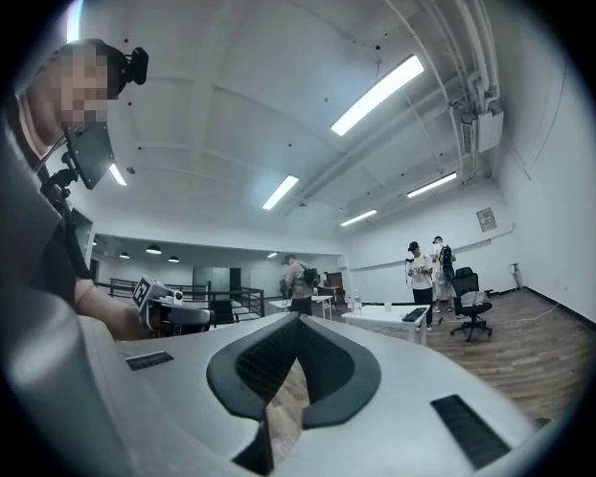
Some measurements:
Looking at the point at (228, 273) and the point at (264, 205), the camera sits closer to the point at (264, 205).
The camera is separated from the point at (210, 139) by 2.3 meters.
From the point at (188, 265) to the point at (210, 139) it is 8.0 meters.
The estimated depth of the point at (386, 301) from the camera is 4.6 meters.
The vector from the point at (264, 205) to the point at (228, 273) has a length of 8.3 meters.
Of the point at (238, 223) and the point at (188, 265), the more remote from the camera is the point at (188, 265).
